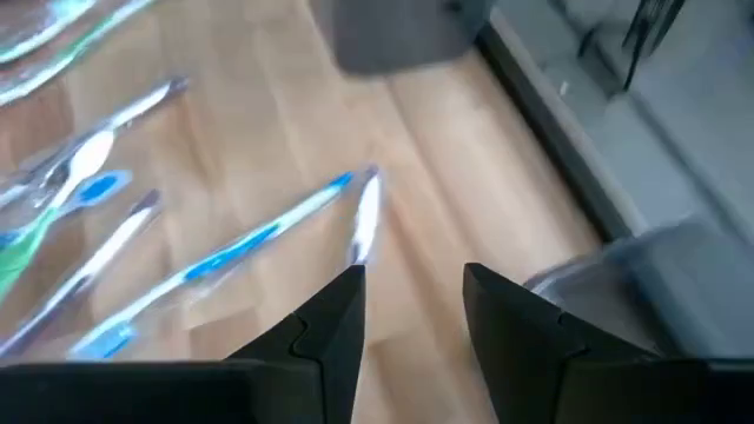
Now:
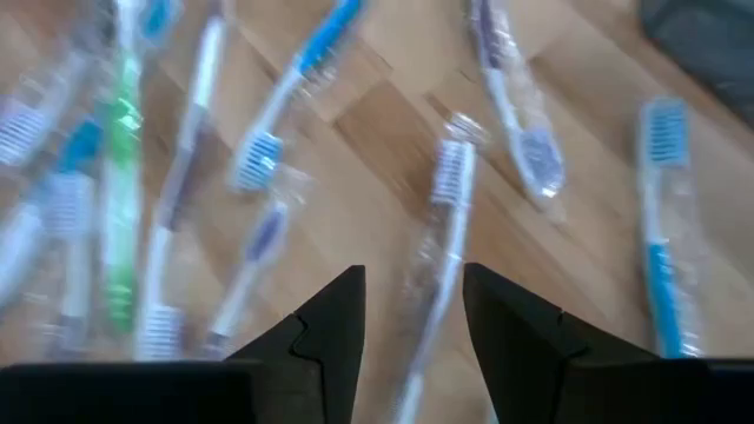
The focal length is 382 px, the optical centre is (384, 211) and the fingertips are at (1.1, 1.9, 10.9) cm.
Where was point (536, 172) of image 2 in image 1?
out of view
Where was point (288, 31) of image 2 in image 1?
[208, 236]
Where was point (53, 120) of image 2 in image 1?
out of view
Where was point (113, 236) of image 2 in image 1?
out of view
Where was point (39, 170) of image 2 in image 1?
out of view
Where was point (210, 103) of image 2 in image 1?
[101, 273]
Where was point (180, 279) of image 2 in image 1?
out of view
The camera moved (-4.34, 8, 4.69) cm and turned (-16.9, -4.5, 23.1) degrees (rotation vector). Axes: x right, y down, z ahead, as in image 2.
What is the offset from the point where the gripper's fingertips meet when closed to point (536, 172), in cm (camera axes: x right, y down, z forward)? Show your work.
Same point in image 1: out of view, so can't triangulate
Depth by eye ≈ 16.8 cm
Right of the camera = (x - centre x) · depth / focal length = (536 - 384) · 16.8 / 382 = 6.7 cm
Down from the camera = (y - centre y) · depth / focal length = (172 - 211) · 16.8 / 382 = -1.7 cm
From the fingertips = (right, down, depth) - fingertips = (6.7, -1.7, 16.8) - (1.1, 1.9, 10.9) = (5.6, -3.6, 5.9) cm
Between the fingers? no
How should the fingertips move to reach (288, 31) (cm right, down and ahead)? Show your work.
Same point in image 1: (208, 236)
Lens distortion: small
Without the rotation = (208, 236) rotated by (16.9, 4.5, -23.1) degrees = (244, 186)
Shift in y = 186 - 31 = 155 px
Pixels from centre = 186 - 211 = -25 px
Depth = (focal length · move down - pixels from centre · move ahead) / shift = (382 · 8 - (-25) · 4.69) / 155 = (3056 - (-117.25)) / 155 = 3173.25 / 155 = 20.5 cm
Right of the camera = (x - centre x) · depth / focal length = (288 - 384) · 20.5 / 382 = -5.2 cm
Down from the camera = (y - centre y) · depth / focal length = (31 - 211) · 20.5 / 382 = -9.7 cm
From the fingertips = (right, down, depth) - fingertips = (-5.2, -9.7, 20.5) - (1.1, 1.9, 10.9) = (-6.3, -11.6, 9.6) cm
Between the fingers? no
